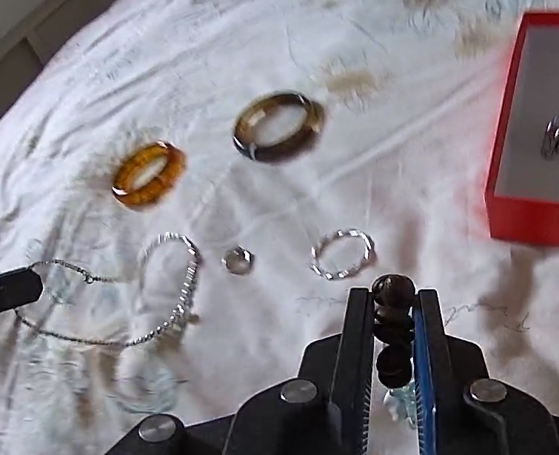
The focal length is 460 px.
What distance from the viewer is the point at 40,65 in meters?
1.53

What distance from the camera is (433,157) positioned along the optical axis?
0.960ft

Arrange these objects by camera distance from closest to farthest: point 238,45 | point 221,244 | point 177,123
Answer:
point 221,244 → point 177,123 → point 238,45

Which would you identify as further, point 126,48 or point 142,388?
point 126,48

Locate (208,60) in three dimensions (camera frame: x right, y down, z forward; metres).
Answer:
(-0.094, -0.199, 0.530)

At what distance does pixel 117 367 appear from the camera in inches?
10.94

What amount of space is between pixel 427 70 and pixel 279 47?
19.0cm

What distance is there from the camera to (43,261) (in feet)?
1.30

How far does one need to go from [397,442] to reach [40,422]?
241 millimetres

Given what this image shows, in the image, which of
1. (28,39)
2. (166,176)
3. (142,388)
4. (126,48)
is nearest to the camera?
(142,388)

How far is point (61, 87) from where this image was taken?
795mm

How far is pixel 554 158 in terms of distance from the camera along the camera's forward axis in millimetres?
246

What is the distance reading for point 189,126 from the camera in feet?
1.49

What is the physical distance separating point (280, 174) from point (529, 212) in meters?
0.20

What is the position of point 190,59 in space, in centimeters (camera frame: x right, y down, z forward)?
(-12.2, -21.0, 55.5)

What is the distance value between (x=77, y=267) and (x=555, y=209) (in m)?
0.37

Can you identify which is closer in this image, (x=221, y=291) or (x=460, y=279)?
(x=460, y=279)

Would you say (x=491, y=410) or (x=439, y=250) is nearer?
(x=491, y=410)

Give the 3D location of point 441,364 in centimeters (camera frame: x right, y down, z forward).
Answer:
(3.2, 2.9, 8.6)

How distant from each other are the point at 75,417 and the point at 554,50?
0.45 metres

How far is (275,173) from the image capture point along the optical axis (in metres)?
0.35

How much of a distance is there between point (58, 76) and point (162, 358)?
0.85 metres

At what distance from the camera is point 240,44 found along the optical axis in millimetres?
523
